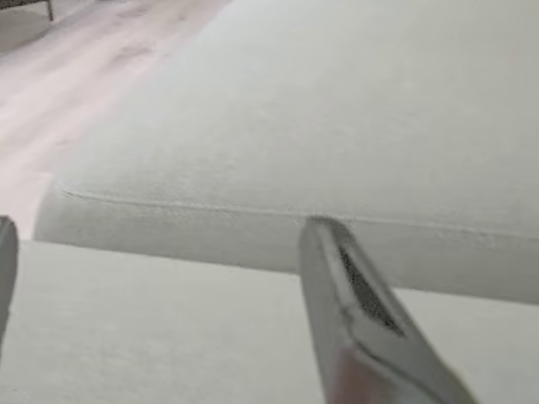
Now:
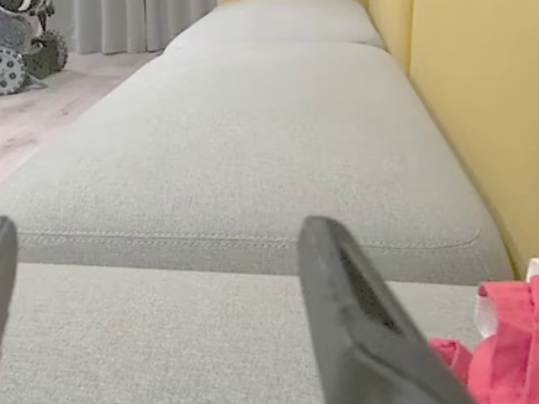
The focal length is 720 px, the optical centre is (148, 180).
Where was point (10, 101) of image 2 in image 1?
[125, 5]
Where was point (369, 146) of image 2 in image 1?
out of view
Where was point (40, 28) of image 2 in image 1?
out of view
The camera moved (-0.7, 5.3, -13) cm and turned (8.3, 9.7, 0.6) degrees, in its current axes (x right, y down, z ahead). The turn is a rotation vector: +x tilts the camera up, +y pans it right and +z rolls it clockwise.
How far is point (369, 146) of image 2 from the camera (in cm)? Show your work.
In image 1: out of view, so can't triangulate
Estimated depth ~ 83.8 cm
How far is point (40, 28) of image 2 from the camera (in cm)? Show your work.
In image 1: out of view, so can't triangulate
Estimated depth ~ 328.5 cm
